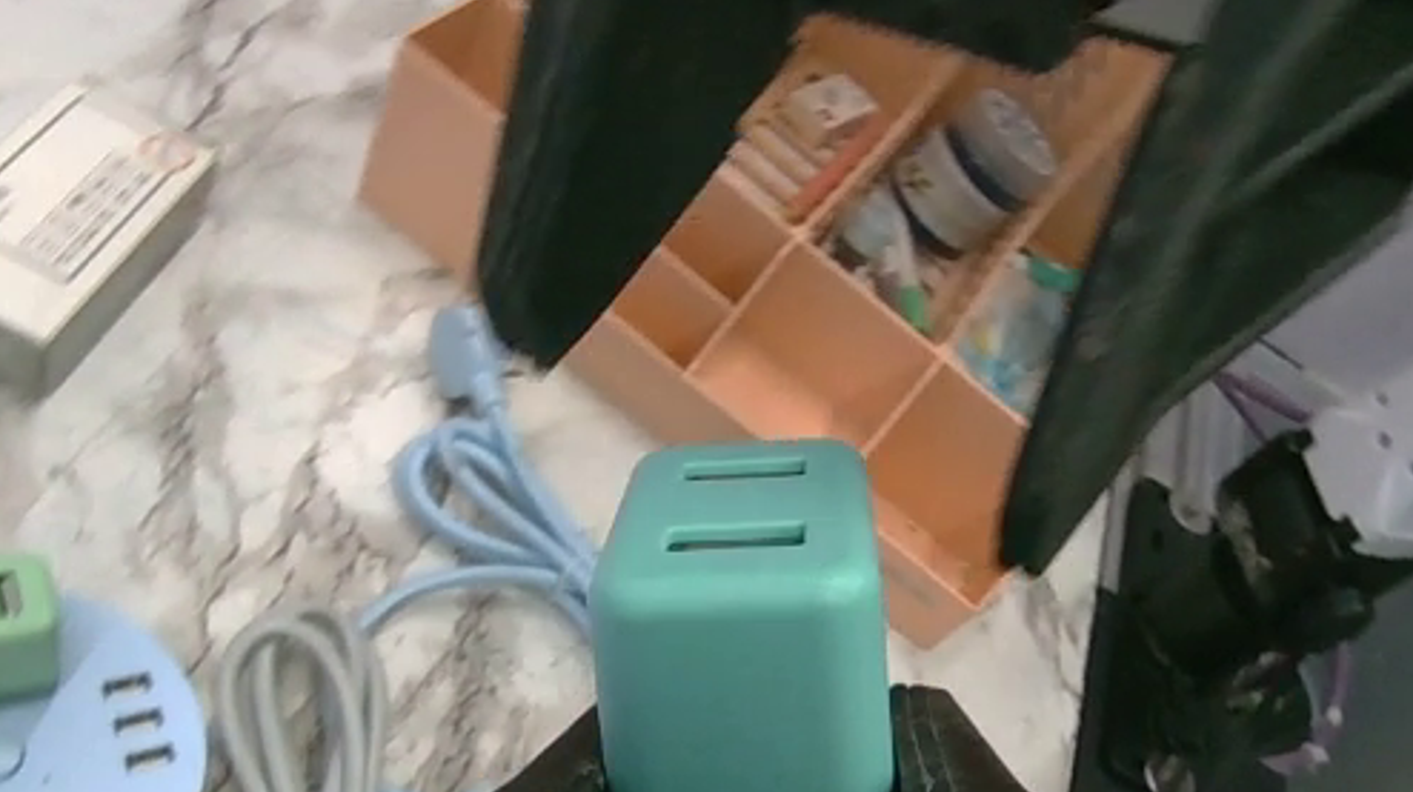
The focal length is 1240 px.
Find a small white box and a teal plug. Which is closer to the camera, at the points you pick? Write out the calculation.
Small white box: pixel (15, 270), depth ≈ 40.7 cm
Teal plug: pixel (742, 621), depth ≈ 10.5 cm
Depths: 10.5 < 40.7
Closer to the camera: teal plug
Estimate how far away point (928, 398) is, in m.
0.55
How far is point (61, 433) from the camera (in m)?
0.42
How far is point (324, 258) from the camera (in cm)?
51.3
